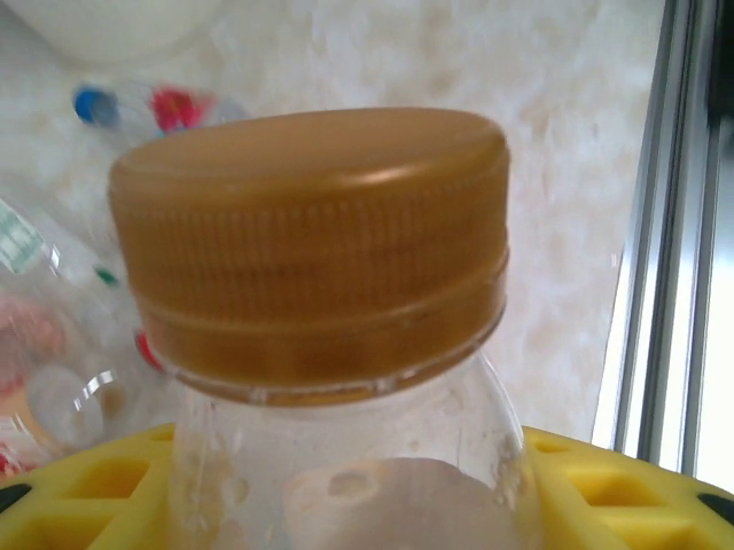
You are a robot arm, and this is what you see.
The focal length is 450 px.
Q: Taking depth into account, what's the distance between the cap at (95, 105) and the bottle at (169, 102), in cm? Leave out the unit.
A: 9.4
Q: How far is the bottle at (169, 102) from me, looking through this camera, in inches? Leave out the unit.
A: 12.7
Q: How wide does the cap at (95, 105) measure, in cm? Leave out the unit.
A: 3.5
